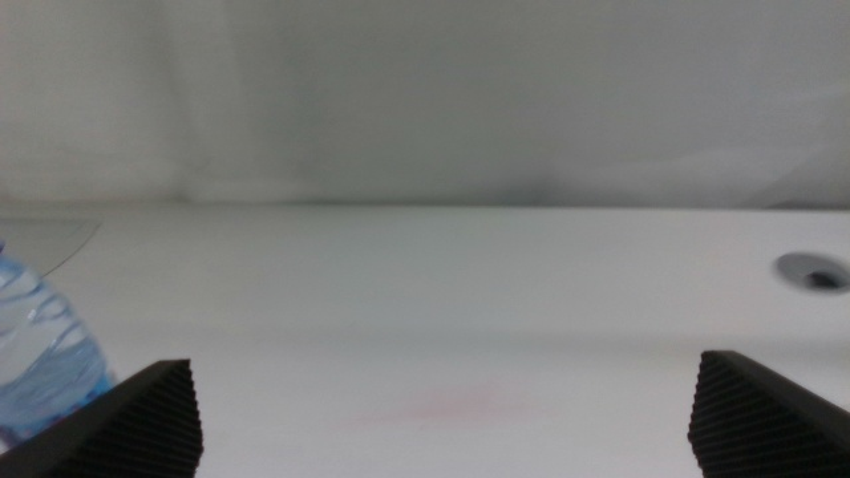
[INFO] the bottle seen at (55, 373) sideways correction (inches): 7.7 to the left
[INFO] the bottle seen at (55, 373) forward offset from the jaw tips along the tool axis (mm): 165
